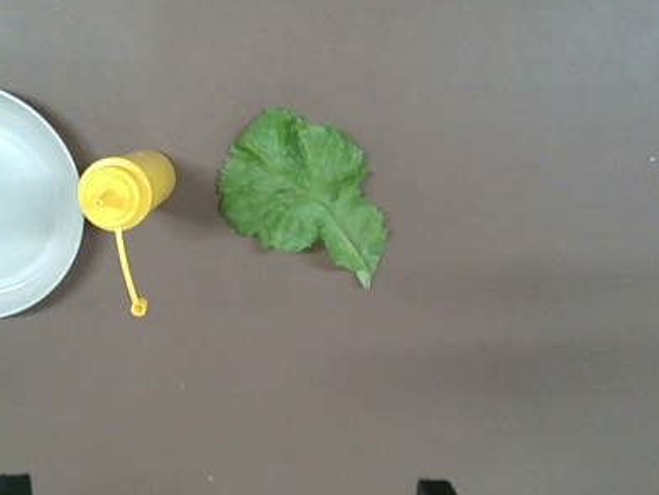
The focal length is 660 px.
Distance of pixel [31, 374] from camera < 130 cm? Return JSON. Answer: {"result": true}
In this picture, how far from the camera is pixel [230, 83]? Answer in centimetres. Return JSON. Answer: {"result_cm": 54}
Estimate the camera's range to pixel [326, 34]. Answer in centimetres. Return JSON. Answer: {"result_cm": 54}
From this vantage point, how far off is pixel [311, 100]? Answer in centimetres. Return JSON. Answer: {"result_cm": 55}
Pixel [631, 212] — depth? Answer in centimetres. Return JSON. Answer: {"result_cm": 59}
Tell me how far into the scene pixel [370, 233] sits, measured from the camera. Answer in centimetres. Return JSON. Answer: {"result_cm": 56}
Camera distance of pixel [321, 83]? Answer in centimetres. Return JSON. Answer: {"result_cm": 54}
